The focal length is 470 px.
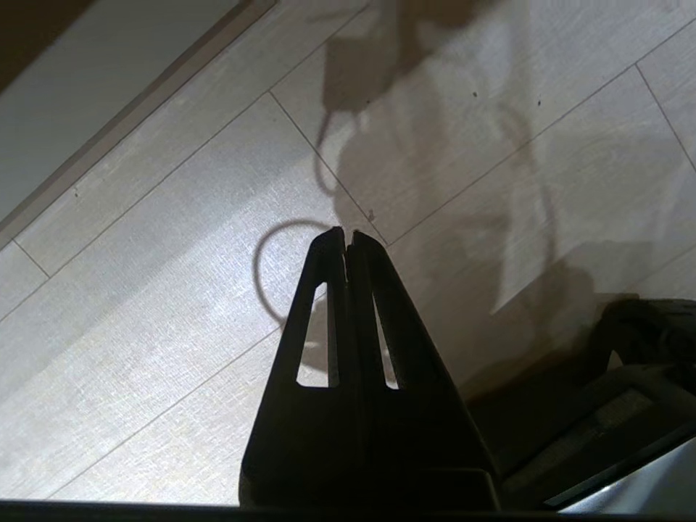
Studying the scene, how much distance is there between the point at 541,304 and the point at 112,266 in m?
0.46

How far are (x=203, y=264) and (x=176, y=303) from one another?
5.4 centimetres

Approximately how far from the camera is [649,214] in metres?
0.51

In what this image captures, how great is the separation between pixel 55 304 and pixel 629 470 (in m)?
0.53

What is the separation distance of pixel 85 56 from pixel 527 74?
39.4 centimetres

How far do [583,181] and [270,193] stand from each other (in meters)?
0.32

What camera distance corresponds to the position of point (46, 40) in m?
0.36

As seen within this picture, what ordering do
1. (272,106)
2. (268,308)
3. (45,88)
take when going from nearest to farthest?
(45,88)
(272,106)
(268,308)

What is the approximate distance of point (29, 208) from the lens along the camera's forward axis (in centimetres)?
41.5

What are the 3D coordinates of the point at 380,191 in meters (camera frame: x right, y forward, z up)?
(0.032, 0.484, 0.071)

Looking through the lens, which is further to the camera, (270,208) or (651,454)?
(270,208)

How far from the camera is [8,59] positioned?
357 mm

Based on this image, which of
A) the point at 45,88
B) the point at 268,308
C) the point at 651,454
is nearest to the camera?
the point at 651,454

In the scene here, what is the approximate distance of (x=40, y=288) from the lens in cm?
48.2

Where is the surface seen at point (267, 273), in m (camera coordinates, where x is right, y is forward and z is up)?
(-0.086, 0.496, -0.013)

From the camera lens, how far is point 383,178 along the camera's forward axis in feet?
1.58

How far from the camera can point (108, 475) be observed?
21.44 inches

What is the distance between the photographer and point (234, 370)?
521mm

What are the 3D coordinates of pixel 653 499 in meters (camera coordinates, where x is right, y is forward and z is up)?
(0.180, 0.294, -0.141)

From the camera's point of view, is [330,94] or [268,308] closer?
[330,94]

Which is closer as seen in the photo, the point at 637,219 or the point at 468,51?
the point at 468,51

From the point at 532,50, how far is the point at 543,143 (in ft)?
0.29

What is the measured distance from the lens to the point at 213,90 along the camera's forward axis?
0.45 m
